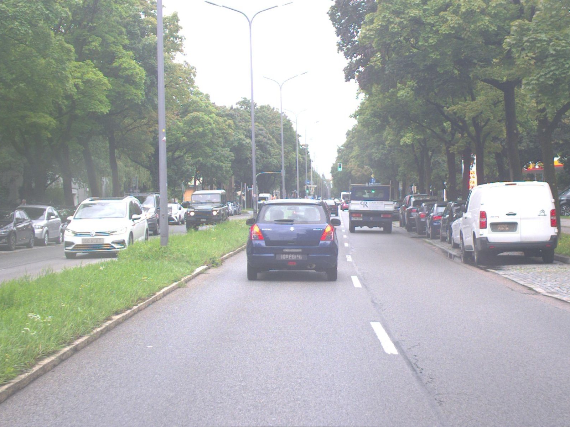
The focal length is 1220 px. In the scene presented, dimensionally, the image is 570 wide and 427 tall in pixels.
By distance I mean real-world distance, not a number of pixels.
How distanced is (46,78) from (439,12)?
1522 centimetres

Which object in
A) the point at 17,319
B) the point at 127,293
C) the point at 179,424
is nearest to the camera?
the point at 179,424

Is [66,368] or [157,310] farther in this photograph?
[157,310]

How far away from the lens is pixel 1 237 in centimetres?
3863

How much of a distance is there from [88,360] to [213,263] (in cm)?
1455

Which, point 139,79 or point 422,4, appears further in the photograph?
point 139,79

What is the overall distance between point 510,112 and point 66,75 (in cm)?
1775

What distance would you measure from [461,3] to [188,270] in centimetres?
1563

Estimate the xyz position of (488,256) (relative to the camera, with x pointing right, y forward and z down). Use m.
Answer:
(4.83, 28.94, 1.01)

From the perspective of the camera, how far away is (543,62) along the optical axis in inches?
1335

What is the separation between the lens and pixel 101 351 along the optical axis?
39.3 feet

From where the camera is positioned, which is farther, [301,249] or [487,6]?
[487,6]

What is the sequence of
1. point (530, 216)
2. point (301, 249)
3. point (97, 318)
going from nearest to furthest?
point (97, 318)
point (301, 249)
point (530, 216)

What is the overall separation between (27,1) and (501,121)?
21.7m

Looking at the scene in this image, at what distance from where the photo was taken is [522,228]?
2810cm

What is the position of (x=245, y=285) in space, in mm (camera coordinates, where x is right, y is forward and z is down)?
(-689, 21200, 1242)

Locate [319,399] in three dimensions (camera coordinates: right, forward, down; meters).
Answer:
(0.26, 9.21, 1.40)

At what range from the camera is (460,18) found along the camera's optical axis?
3409 cm

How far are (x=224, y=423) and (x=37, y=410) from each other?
4.66 ft

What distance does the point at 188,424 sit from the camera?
26.9ft

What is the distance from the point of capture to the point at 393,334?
13.8m

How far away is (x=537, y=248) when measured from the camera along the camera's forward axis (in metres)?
28.0

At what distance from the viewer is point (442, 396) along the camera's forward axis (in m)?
9.34
